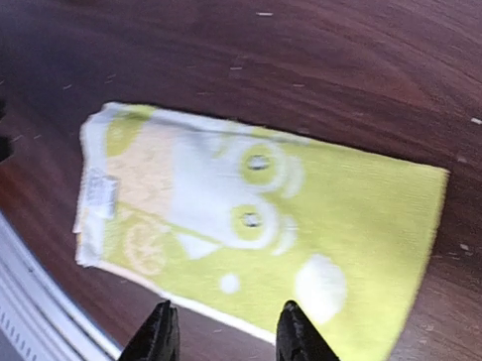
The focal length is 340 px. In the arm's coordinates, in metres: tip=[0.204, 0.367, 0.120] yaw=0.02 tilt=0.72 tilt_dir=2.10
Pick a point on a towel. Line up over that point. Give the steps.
Towel: at (266, 208)
Spot straight below the gripper: (294, 262)
Offset right in the picture: about -0.015 m
Offset up in the picture: about 0.031 m
Picture right, in the arm's axes = (cos(yaw), sin(yaw)) = (cos(0.02), sin(0.02)) = (1.000, 0.020)
Picture up, in the arm's axes = (-sin(yaw), cos(yaw)) = (-0.020, 1.000)
Move = offset right * picture right + offset up * picture up = -0.015 * (1.000, 0.020) + 0.031 * (-0.020, 1.000) = (-0.016, 0.031) m
Goal = tip + move = (0.204, 0.367) + (-0.016, 0.031) = (0.188, 0.398) m
Distance to move = sqrt((-0.016)^2 + 0.031^2) = 0.035 m
Lined up before the move (within 0.02 m)? 0.035 >= 0.02, so no
